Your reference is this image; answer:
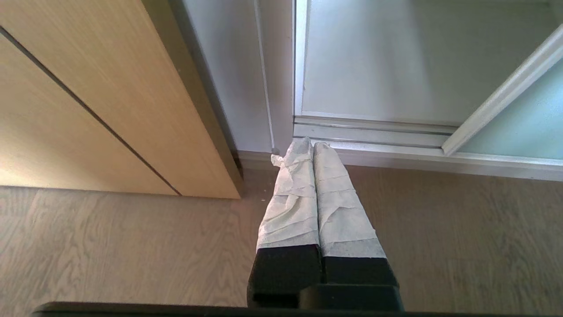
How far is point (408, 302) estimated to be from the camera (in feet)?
2.020

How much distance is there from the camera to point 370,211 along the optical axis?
0.708 meters
